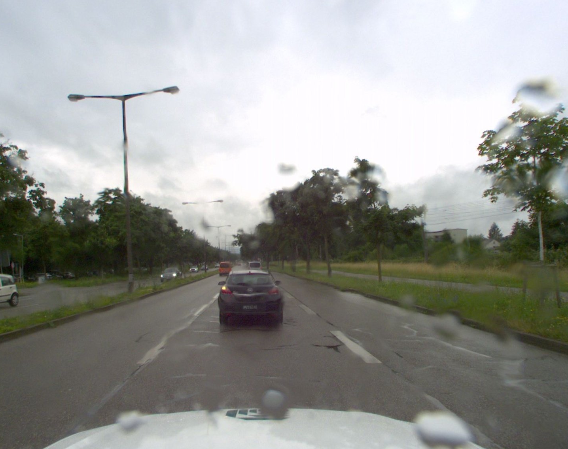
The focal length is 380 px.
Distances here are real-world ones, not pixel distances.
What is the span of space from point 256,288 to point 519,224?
2957 cm

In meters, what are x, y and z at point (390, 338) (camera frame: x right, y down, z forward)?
(2.19, 2.37, 8.02)

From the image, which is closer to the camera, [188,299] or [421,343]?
[421,343]

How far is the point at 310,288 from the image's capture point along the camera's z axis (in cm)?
2481

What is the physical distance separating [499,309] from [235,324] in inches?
259

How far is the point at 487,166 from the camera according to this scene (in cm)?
1049

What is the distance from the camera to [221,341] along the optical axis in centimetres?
858

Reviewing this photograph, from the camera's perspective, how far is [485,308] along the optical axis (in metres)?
9.90

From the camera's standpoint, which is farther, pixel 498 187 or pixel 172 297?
pixel 172 297

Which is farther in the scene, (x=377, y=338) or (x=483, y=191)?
(x=483, y=191)

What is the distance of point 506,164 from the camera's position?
10.2 m

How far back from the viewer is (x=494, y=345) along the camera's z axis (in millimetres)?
7253

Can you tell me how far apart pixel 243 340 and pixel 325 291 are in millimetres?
13854

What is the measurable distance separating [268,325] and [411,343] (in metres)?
3.18

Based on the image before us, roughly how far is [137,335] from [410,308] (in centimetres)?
906

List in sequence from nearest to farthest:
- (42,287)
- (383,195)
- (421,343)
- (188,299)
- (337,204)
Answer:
(421,343)
(188,299)
(383,195)
(337,204)
(42,287)

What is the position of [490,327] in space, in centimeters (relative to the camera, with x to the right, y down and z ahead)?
(463, 233, 894)

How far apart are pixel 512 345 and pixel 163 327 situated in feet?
24.7

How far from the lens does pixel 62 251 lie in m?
50.9

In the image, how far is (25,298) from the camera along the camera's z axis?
58.1 feet

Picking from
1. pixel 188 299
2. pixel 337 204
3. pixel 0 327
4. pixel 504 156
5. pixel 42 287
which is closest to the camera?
pixel 0 327

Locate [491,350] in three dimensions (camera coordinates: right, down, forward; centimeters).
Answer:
(360, 220, 688)

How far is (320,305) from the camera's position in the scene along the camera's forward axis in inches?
572
